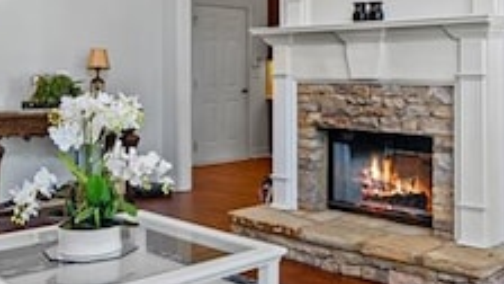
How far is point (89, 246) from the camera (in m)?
2.721
